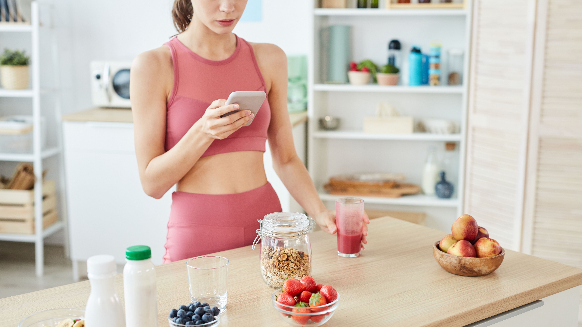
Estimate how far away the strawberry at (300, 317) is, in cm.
86.7
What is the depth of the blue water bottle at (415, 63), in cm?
307.4
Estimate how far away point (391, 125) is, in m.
3.15
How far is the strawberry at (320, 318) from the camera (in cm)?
86.7
